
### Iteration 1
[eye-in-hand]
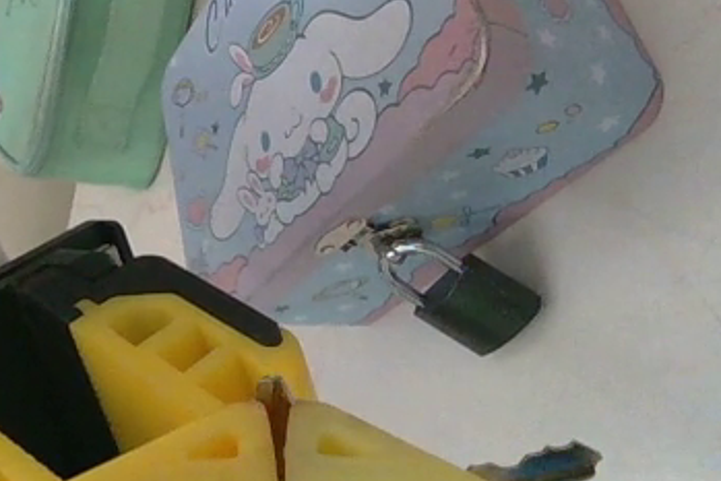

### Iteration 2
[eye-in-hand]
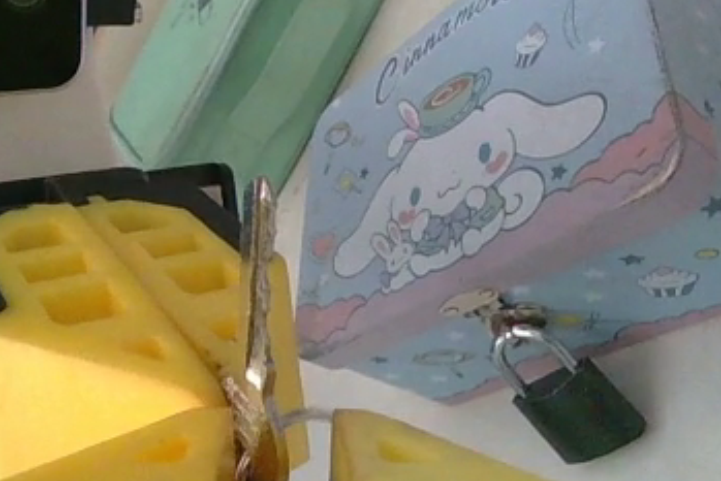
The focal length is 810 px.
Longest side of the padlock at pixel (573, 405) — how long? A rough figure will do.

0.05 m

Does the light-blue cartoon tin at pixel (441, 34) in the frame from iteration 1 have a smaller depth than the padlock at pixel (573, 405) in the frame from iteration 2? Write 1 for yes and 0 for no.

1

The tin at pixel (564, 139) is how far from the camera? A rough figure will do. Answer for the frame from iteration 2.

0.24 m

